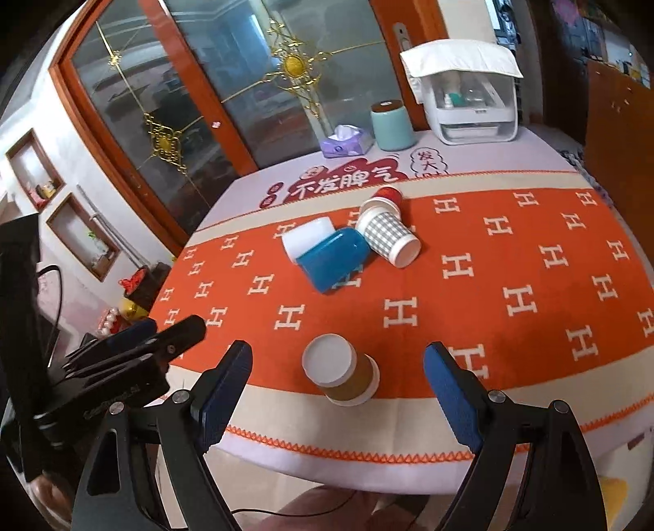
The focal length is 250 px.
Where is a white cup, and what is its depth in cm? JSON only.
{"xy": [305, 237], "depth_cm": 43.4}
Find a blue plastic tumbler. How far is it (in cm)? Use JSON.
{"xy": [328, 262], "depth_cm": 38.2}
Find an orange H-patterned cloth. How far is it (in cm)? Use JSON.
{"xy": [527, 277], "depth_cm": 29.7}
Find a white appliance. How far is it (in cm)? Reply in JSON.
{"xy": [464, 83], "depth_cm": 44.2}
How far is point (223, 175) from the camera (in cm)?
104.3
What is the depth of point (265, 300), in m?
0.448
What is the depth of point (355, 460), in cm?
24.0
